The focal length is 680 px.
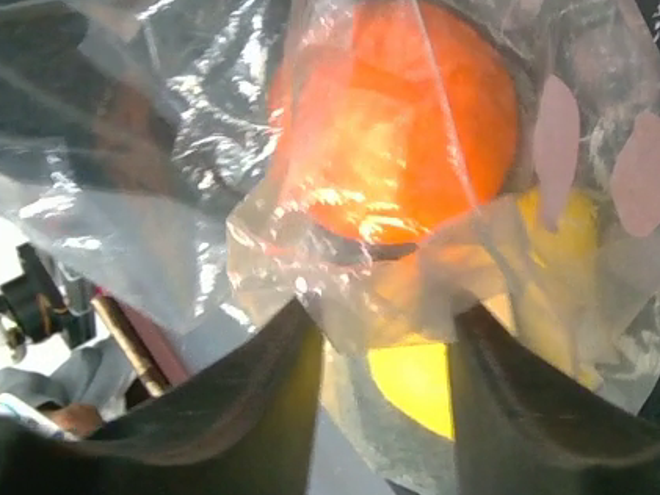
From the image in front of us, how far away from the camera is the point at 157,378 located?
767 mm

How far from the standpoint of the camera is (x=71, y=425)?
3.651 ft

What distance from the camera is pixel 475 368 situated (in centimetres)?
9.9

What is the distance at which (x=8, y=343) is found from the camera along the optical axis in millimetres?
1090

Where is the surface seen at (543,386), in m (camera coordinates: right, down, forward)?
(0.029, 0.019, 0.090)

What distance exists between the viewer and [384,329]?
0.132 m

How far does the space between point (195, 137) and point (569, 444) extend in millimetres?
141

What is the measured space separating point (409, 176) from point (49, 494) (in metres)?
0.105

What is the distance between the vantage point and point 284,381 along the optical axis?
9.7cm

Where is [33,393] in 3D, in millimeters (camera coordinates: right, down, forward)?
(-477, 236, 1158)

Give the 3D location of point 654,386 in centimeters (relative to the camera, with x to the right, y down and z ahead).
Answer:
(10.5, 4.5, 21.3)

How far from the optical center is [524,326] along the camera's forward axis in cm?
13.4

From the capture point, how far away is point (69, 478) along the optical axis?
42mm

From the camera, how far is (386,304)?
0.131 metres
